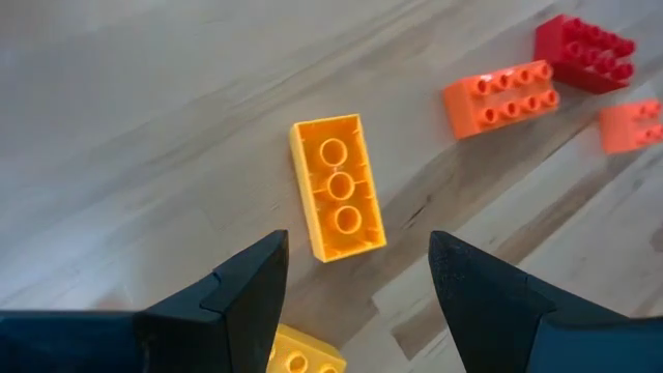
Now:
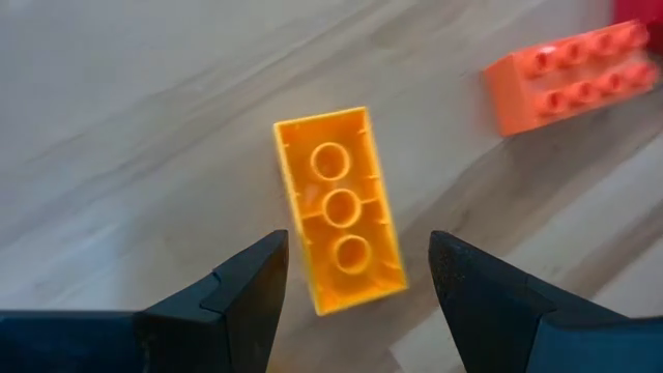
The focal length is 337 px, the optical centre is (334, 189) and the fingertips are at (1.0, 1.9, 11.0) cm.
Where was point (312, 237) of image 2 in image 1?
[319, 206]
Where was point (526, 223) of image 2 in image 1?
[473, 205]
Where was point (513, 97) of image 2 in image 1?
[462, 111]
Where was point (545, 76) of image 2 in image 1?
[484, 96]
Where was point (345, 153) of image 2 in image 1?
[344, 147]
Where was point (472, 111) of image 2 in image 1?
[434, 120]
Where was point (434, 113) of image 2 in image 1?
[406, 120]
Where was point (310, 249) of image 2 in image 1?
[317, 214]
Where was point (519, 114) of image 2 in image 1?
[466, 123]
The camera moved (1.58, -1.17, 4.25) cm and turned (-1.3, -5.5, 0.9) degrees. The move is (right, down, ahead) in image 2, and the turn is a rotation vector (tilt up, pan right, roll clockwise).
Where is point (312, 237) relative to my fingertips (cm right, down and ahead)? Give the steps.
Match in image 1: (319, 206)
Lens distortion: small
Without the rotation = (319, 206) rotated by (1.3, 5.5, -0.9) degrees = (352, 198)
Disparity in x = 352 - 312 = 40 px
Pixels from centre = 352 - 334 = 18 px
Depth = (focal length * move right - pixels from centre * move ahead) / disparity = (337 * 1.58 - 18 * 4.25) / 40 = (532.46 - 76.5) / 40 = 455.96 / 40 = 11.4 cm
Right of the camera = (x - centre x) * depth / focal length = (312 - 334) * 11.4 / 337 = -0.7 cm
Down from the camera = (y - centre y) * depth / focal length = (237 - 189) * 11.4 / 337 = 1.6 cm
Offset = (right, down, depth) - fingertips = (-0.7, 1.6, 11.4) - (1.0, 1.9, 11.0) = (-1.7, -0.3, 0.4) cm
Between the fingers? maybe
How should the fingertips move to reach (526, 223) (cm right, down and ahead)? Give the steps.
Match in image 1: (473, 205)
Lens distortion: small
Without the rotation = (473, 205) rotated by (1.3, 5.5, -0.9) degrees = (513, 195)
Disparity in y = 195 - 223 = -28 px
Pixels from centre = 195 - 189 = 6 px
Depth = (focal length * move down - pixels from centre * move ahead) / disparity = (337 * (-1.17) - 6 * 4.25) / (-28) = (-394.29 - 25.5) / (-28) = -419.79 / (-28) = 15.0 cm
Right of the camera: about 8.7 cm
Down from the camera: about 1.5 cm
Offset = (right, down, depth) - fingertips = (8.7, 1.5, 15.0) - (1.0, 1.9, 11.0) = (7.7, -0.4, 4.0) cm
Between the fingers? no
